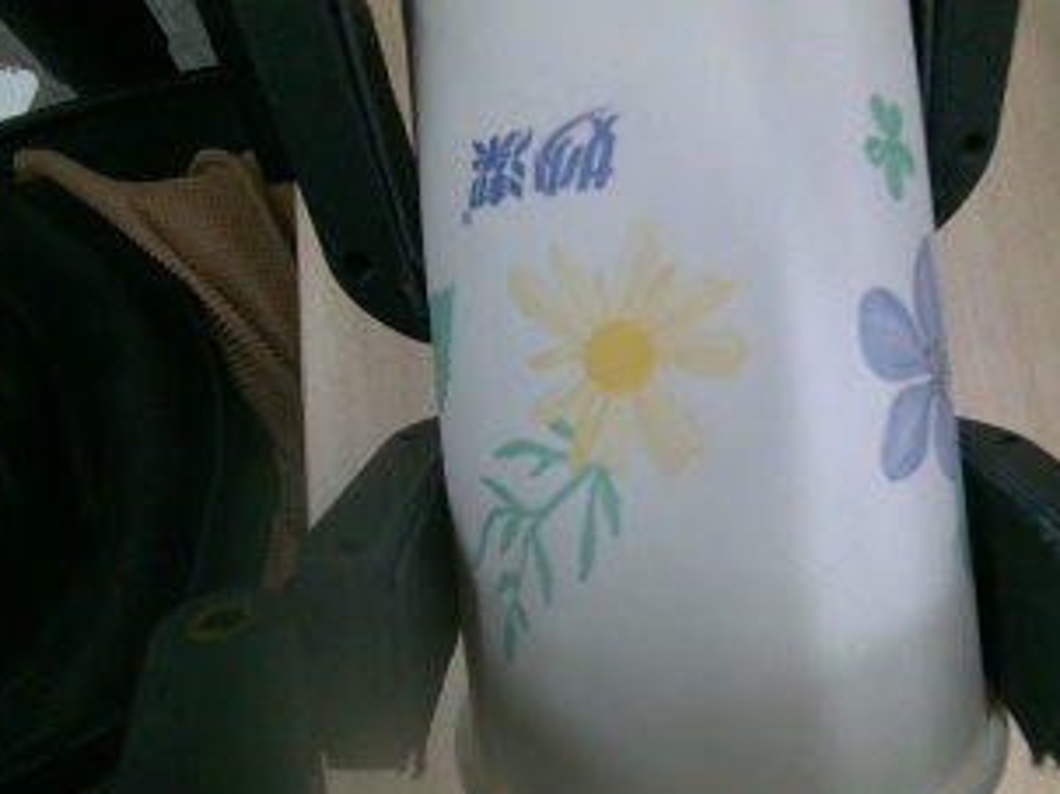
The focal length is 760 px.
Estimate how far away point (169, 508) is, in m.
0.216
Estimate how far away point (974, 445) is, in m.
0.081
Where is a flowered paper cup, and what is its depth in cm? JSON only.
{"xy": [701, 428], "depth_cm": 5.6}
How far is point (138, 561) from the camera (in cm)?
20.7
